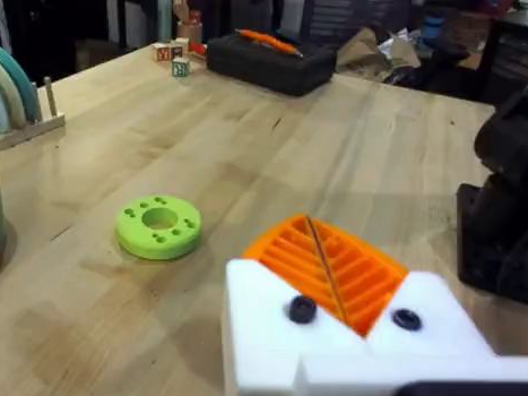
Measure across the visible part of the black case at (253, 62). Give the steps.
Actual span ≈ 26.7 cm
Edges: (206, 55), (333, 74)
Apparent span = √((333 − 206)² + (74 − 55)²) = 128 px
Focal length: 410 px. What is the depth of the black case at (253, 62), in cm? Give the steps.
Distance from the camera = focal length × actual span ÷ apparent span = 410 × 26.7 ÷ 128 = 85.5 cm
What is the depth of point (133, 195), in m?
0.491
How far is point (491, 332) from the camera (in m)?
0.362
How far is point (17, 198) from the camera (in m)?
0.473
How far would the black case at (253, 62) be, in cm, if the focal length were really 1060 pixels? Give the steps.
Distance from the camera = focal length × actual span ÷ apparent span = 1060 × 26.7 ÷ 128 = 221.1 cm
